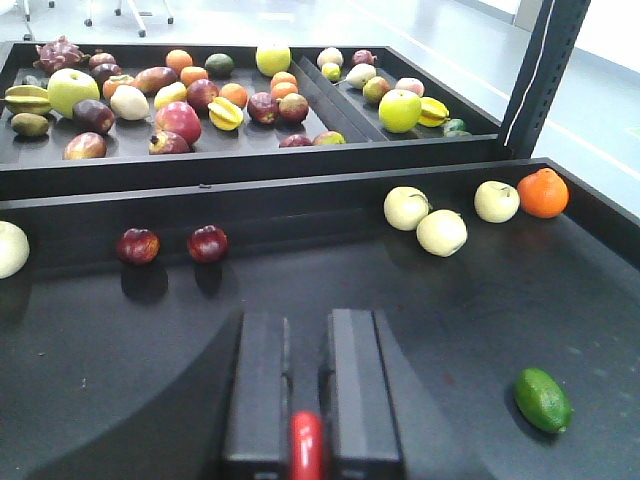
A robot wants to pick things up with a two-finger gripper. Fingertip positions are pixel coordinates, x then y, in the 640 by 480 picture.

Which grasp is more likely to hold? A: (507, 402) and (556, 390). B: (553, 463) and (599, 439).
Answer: A

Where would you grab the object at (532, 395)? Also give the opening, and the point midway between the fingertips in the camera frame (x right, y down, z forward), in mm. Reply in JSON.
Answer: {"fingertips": [[527, 429], [574, 409]], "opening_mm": 77, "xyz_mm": [290, 241, 594]}

